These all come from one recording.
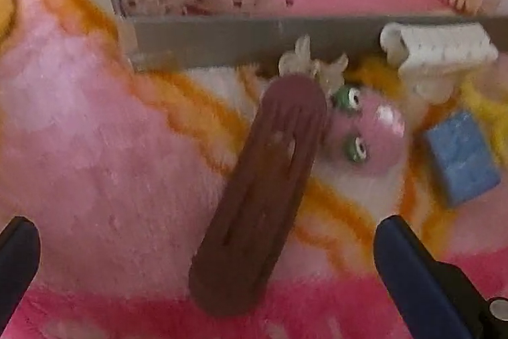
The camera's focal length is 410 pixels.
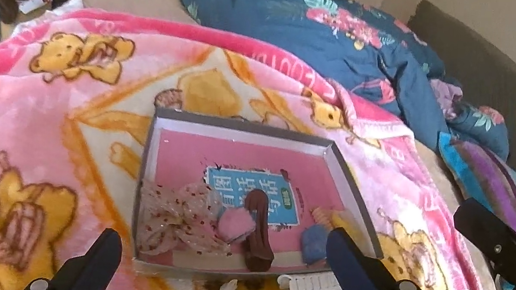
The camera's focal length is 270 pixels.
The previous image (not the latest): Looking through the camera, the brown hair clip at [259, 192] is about 17.4 cm away.
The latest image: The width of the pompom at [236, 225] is 4.2 cm.
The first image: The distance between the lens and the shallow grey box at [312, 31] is 20.9 cm.
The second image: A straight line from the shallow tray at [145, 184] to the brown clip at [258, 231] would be 14.1 cm long.
